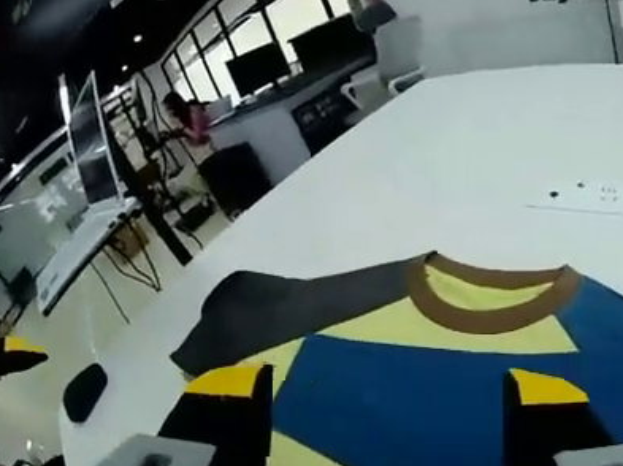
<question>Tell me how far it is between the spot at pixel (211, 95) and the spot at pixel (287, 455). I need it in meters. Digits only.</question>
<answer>6.041</answer>
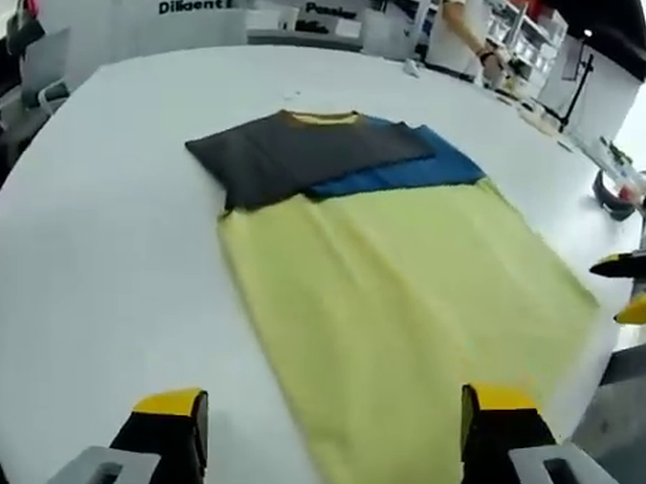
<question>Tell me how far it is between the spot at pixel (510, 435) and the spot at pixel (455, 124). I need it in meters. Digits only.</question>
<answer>0.614</answer>
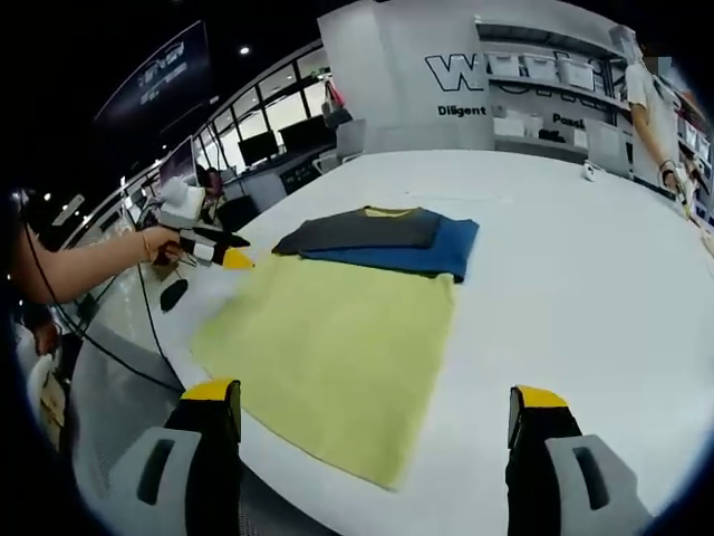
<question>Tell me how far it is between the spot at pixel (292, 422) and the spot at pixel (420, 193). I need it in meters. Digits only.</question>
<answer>0.520</answer>
